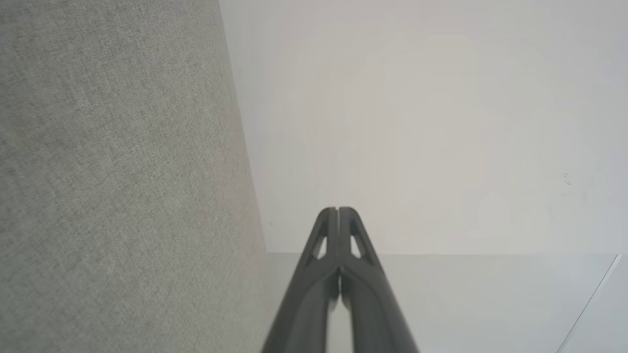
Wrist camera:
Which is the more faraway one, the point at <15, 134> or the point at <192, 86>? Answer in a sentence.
Depth comparison of the point at <15, 134> and the point at <192, 86>: the farther is the point at <192, 86>.
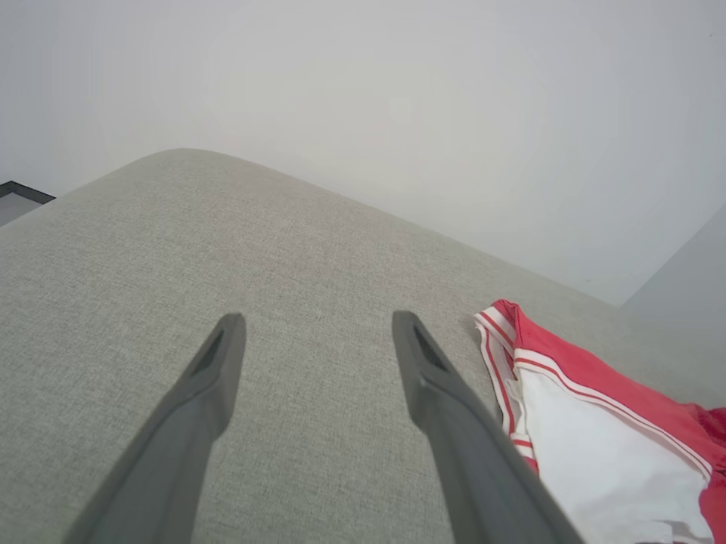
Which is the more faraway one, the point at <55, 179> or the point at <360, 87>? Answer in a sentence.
Depth comparison of the point at <55, 179> and the point at <360, 87>: the farther is the point at <55, 179>.
